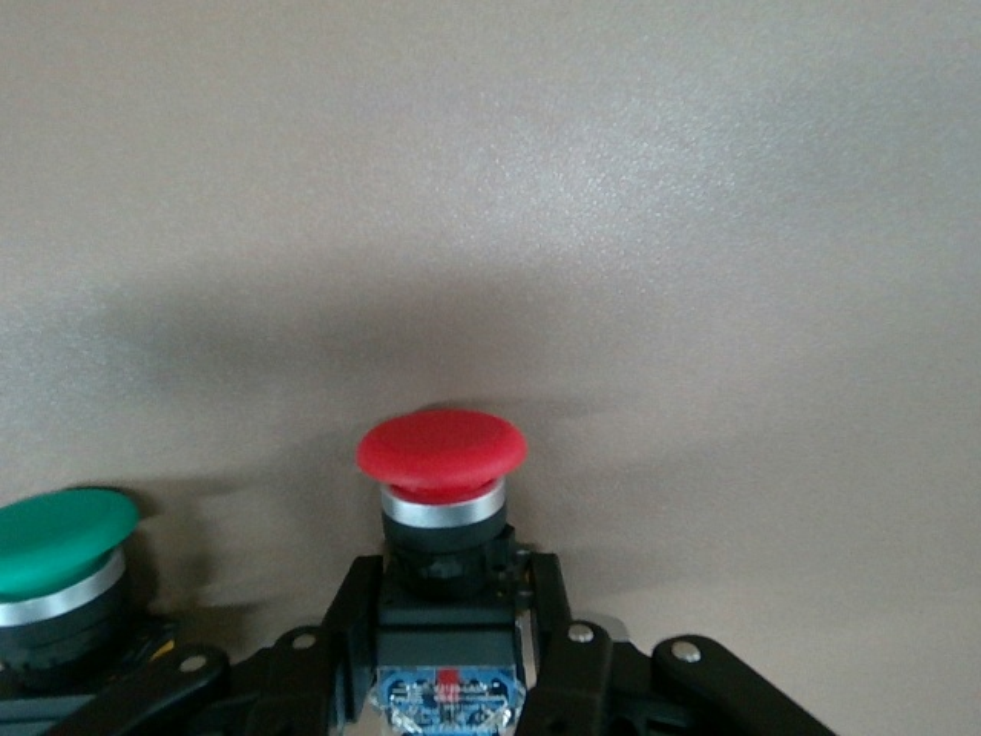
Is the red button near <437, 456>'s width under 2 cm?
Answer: No
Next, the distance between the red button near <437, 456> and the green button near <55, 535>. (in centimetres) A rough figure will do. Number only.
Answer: 9
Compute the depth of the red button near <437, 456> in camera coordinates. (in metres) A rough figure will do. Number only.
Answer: 0.13
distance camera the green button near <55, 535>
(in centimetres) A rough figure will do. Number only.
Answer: 14
